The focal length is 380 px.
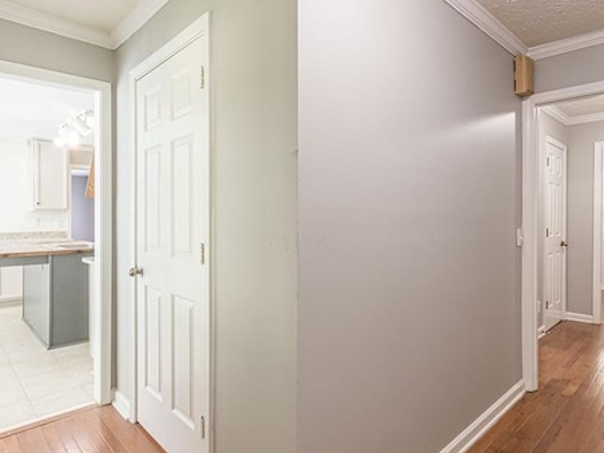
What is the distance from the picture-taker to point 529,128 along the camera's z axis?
106 inches

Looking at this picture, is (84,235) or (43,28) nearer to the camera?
(43,28)

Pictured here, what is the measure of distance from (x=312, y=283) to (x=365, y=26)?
1.00m

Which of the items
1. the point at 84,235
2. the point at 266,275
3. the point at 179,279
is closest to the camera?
the point at 266,275

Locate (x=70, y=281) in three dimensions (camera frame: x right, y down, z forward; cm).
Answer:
(-223, 52, 376)

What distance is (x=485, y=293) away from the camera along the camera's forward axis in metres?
2.28

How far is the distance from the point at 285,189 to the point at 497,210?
1693mm

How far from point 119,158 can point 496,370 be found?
2.76 metres

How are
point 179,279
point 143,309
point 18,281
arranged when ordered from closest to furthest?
point 179,279 → point 143,309 → point 18,281

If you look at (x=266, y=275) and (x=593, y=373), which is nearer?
(x=266, y=275)

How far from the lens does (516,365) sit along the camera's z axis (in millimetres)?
2668

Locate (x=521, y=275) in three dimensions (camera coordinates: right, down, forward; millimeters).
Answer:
(1551, 345, 2699)

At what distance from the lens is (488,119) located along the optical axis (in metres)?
2.28

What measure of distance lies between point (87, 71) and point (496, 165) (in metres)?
2.67

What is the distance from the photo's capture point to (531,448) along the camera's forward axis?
6.92ft

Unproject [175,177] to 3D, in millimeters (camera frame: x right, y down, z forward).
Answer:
(-639, -254, 1953)

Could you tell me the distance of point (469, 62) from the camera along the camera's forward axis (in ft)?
6.84

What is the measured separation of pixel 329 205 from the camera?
4.45ft

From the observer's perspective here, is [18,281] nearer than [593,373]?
No

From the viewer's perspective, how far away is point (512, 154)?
257 centimetres

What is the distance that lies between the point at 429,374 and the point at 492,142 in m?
1.43

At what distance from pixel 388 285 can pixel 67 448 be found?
6.45 feet

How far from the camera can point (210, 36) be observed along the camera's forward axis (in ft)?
5.42
